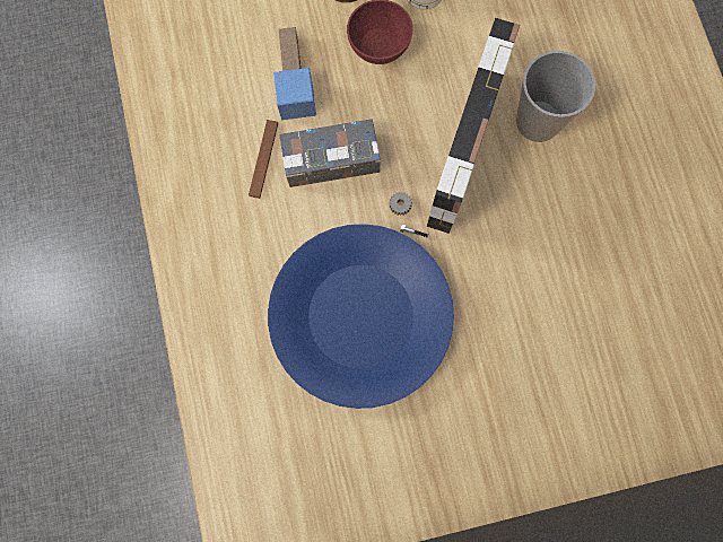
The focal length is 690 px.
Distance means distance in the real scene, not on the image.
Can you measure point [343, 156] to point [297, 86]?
4.3 inches
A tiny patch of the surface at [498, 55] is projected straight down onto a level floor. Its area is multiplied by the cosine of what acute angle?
0°
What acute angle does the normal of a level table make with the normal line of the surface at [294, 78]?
0°
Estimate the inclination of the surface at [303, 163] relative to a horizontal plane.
0°
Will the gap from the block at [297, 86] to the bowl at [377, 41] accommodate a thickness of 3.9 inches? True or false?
false
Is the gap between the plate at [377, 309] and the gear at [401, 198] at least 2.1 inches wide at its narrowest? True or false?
false
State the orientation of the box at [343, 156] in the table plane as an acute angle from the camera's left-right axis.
10°
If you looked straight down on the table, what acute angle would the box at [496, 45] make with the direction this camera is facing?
24°
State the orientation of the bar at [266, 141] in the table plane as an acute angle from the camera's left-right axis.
79°
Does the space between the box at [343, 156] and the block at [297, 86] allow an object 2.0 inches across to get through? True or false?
false
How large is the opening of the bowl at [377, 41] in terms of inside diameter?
3.1 inches
